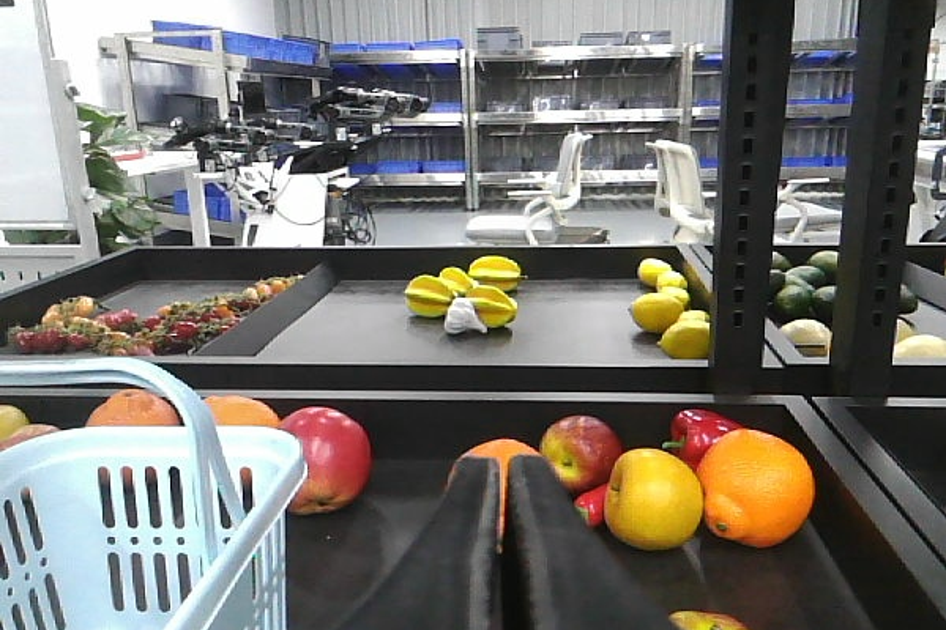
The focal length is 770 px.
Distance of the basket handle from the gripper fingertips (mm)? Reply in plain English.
The distance separating the basket handle from the fingertips is 317 mm.
